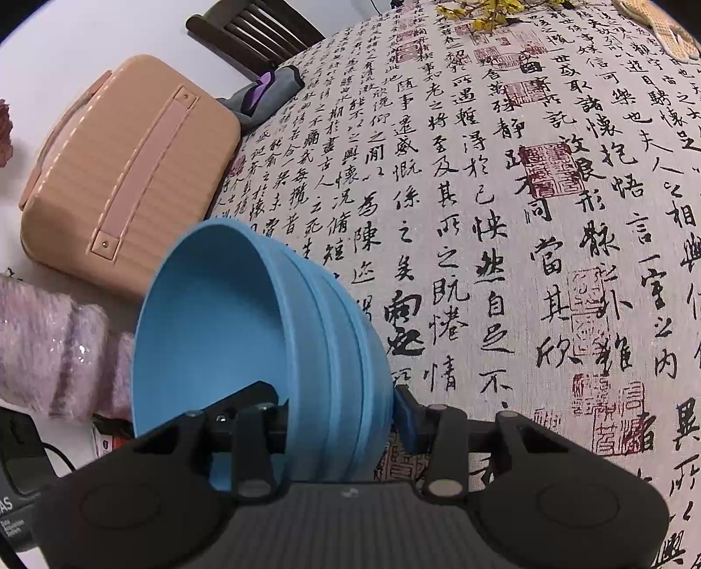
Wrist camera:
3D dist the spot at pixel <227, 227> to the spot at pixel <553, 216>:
0.182 meters.
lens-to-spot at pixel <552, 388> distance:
0.143 meters.
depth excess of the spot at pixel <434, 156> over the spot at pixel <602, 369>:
0.100 meters.
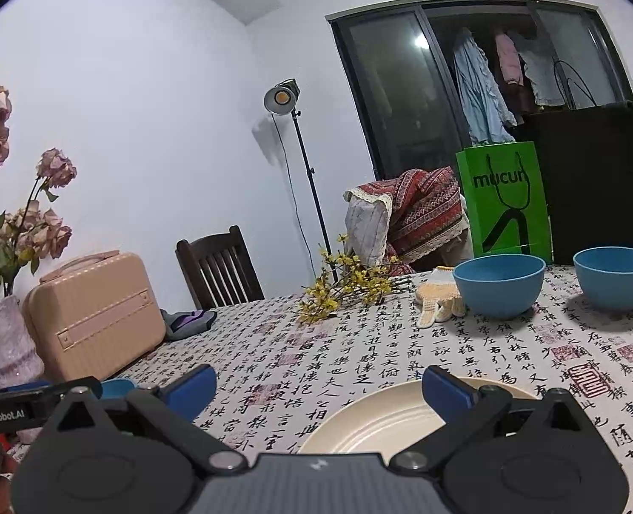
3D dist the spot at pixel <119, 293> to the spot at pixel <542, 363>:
0.772 meters.
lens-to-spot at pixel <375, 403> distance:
0.246 meters.
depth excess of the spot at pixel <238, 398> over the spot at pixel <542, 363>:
0.108 meters.
